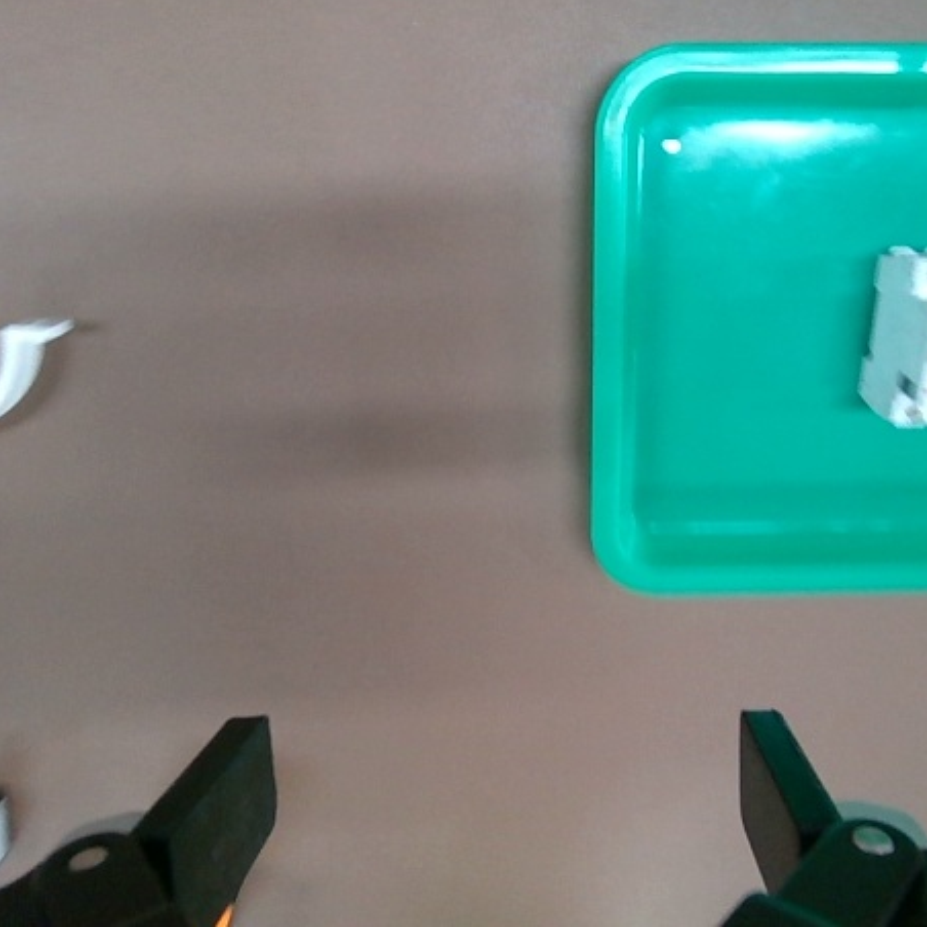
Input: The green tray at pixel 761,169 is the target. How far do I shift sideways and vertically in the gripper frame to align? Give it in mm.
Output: In the gripper frame, pointing the fingers straight at the green tray at pixel 761,169 calls for a shift of 109 mm right and 161 mm up.
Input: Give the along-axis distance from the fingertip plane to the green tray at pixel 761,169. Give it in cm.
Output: 22.9 cm forward.
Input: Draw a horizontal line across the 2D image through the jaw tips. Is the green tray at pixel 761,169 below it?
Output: No.
